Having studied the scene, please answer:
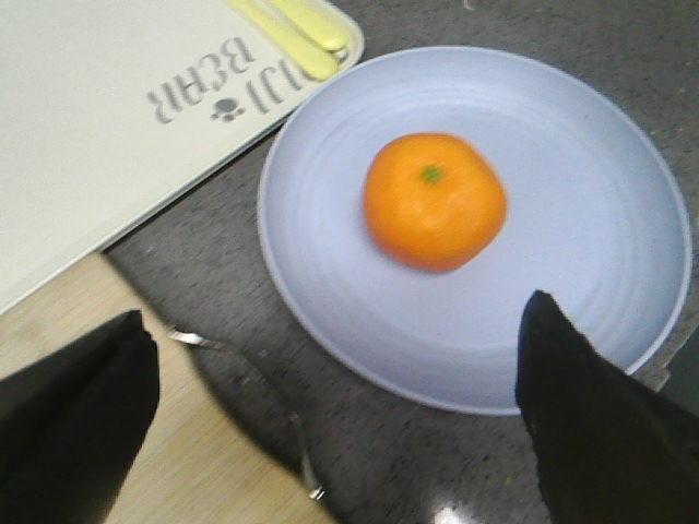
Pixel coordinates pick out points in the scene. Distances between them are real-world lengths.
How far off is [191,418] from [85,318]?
0.252 feet

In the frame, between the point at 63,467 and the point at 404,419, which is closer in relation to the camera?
the point at 63,467

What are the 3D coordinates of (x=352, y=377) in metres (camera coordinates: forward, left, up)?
(0.275, -0.001, -0.071)

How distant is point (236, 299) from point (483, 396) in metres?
0.139

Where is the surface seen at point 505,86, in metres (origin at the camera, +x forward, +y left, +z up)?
(0.338, -0.097, 0.095)

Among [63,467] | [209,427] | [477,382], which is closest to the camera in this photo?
[63,467]

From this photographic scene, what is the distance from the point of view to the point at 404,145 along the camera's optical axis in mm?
266

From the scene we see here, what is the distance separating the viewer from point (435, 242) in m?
0.255

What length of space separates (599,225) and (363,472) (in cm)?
18.7

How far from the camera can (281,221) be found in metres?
0.291

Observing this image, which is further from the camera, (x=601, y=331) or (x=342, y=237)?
(x=342, y=237)

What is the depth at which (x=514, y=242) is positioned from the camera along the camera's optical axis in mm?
308

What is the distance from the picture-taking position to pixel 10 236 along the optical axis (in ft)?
1.008

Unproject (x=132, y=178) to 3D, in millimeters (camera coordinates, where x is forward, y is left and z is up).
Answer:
(324, 131, 36)

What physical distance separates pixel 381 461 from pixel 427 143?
155 mm

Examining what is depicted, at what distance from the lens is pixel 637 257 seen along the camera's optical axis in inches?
11.38

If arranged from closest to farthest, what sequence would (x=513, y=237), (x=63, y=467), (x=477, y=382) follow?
(x=63, y=467), (x=477, y=382), (x=513, y=237)

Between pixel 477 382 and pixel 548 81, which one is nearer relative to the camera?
pixel 477 382

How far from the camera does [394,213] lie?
256 millimetres

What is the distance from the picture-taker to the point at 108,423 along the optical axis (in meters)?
0.086

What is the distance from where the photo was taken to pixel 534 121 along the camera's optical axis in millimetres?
337

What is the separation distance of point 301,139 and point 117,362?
0.786 ft

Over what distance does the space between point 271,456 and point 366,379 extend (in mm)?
59
